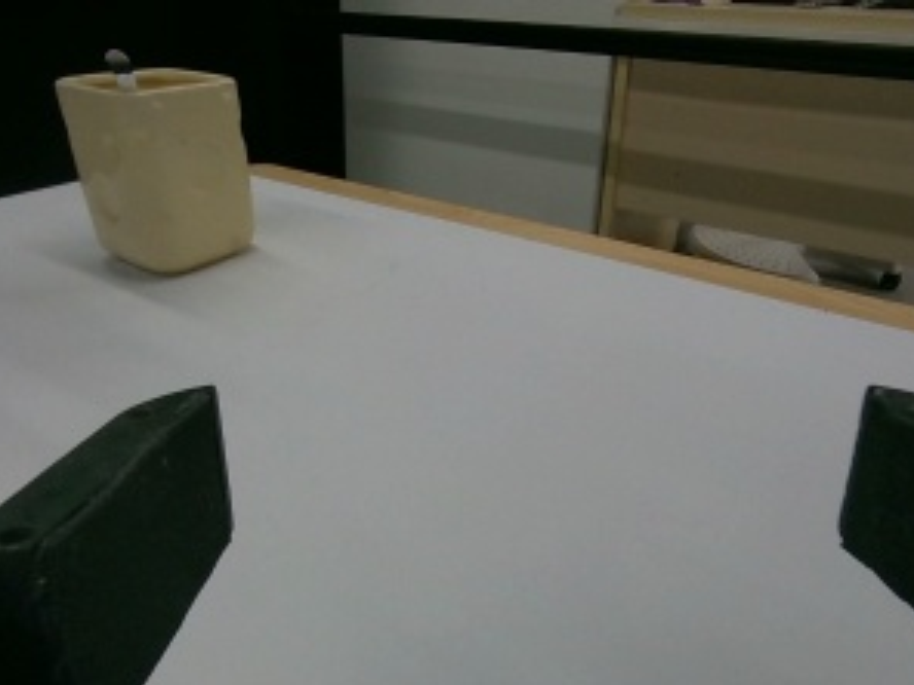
Query: Tell me if the cup would slide into a 200 mm opening without touching the sides. (Y/N)
Result: Y
